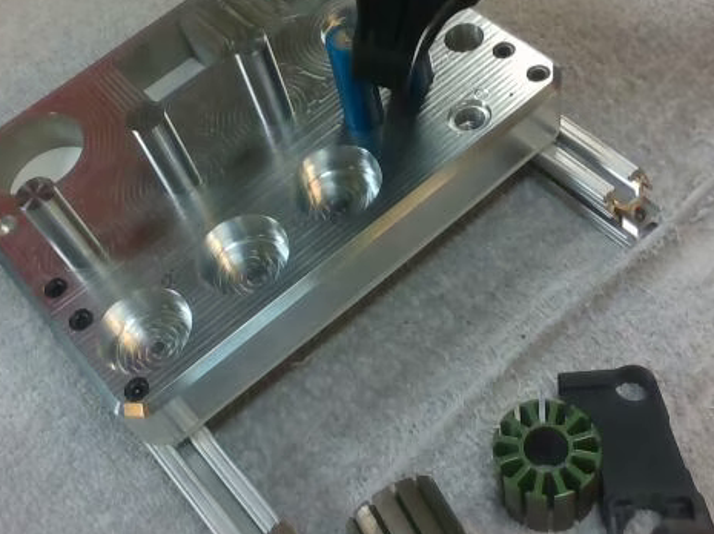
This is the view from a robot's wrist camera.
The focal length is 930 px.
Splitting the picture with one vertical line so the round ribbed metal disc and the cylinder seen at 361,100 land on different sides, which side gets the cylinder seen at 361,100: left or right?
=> left
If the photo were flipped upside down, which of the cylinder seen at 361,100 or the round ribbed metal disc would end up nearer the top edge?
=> the round ribbed metal disc
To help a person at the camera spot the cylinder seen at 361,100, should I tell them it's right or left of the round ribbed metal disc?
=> left
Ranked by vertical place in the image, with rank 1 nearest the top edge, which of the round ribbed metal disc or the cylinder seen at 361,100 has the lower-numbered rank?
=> the cylinder
